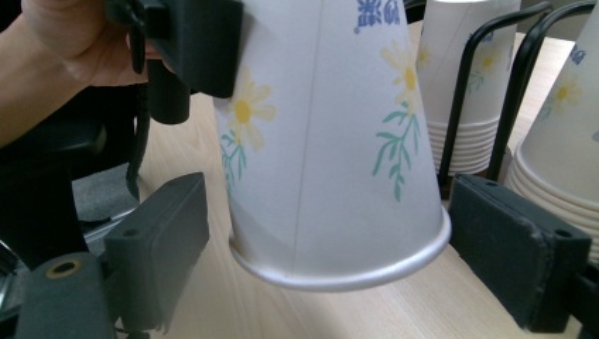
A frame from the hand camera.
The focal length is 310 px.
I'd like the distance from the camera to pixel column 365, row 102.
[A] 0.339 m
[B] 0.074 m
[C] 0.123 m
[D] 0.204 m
[B] 0.074 m
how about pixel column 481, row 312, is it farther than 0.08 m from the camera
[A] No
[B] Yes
[B] Yes
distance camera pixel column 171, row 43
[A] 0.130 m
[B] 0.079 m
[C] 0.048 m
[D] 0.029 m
[B] 0.079 m
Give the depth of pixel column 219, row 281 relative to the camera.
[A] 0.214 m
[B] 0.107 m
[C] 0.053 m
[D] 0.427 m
[A] 0.214 m
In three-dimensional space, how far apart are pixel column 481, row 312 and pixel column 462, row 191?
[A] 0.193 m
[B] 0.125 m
[B] 0.125 m
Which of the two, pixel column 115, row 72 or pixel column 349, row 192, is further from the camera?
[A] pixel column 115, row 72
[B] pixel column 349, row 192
[A] pixel column 115, row 72
